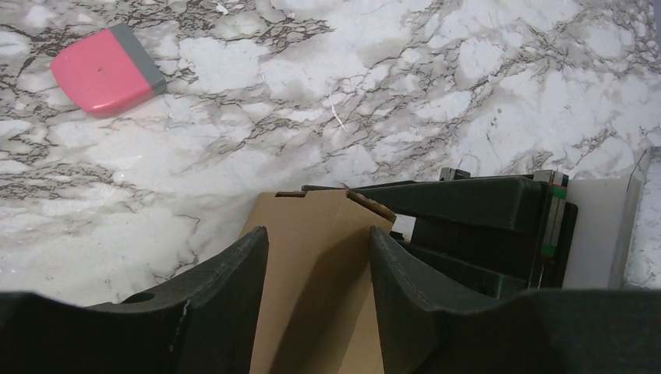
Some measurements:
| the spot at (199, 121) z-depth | 24 cm |
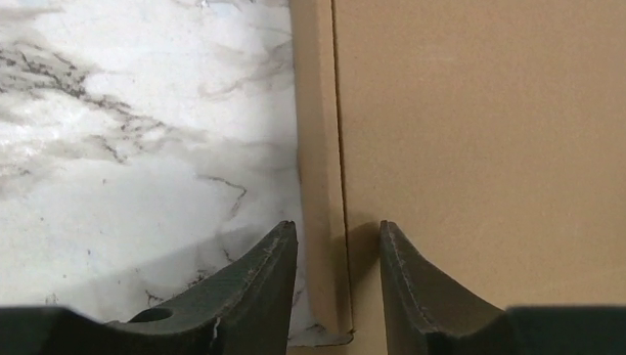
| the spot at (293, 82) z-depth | 17 cm |
